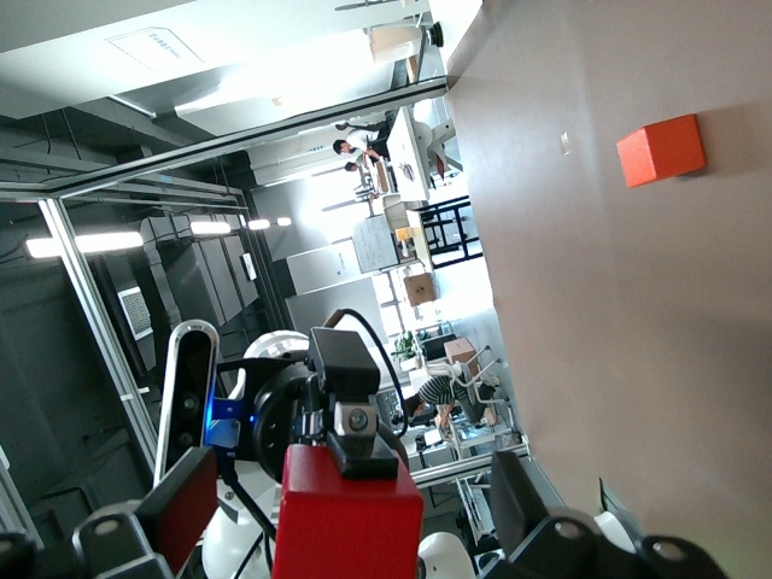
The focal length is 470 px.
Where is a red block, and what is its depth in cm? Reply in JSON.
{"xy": [664, 150], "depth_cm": 42.3}
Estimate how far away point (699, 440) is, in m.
0.546
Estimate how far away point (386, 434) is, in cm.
23.0
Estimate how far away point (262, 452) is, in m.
0.277
